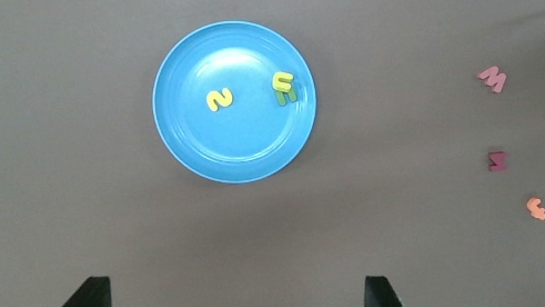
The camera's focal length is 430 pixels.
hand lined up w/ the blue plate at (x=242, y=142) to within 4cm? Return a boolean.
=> true
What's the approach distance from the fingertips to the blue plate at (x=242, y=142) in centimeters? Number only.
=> 38.4
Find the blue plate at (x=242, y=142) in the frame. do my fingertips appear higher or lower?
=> lower
